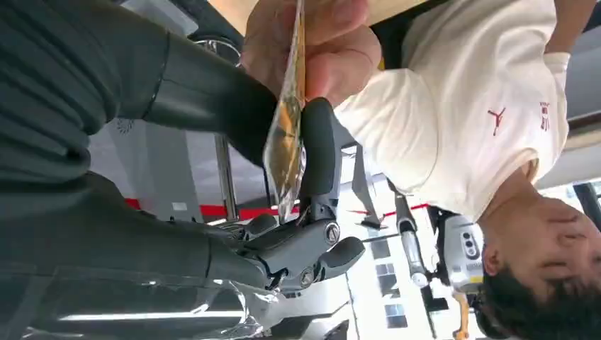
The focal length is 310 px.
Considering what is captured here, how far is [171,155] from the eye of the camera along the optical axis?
118.9cm

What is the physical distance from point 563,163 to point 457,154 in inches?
94.49

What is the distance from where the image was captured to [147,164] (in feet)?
3.57

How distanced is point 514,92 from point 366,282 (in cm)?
632.9

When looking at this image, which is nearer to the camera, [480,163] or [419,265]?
[480,163]

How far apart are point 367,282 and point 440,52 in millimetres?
6380

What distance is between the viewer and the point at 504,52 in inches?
25.22

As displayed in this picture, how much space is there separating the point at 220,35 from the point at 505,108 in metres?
1.42

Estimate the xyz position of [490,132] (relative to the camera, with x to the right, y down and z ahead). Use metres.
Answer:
(0.398, -0.084, 0.640)

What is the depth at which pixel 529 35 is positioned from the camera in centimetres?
65.3

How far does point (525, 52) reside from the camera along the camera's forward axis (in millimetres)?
657

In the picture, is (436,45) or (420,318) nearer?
(436,45)

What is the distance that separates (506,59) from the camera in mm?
642

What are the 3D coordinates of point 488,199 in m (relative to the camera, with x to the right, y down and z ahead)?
(0.393, 0.057, 0.636)

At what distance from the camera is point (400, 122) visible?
62.0 cm

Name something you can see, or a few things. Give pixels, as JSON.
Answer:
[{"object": "card", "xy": [284, 134]}]

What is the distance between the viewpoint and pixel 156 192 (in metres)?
1.07

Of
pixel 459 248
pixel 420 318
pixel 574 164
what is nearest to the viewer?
pixel 459 248
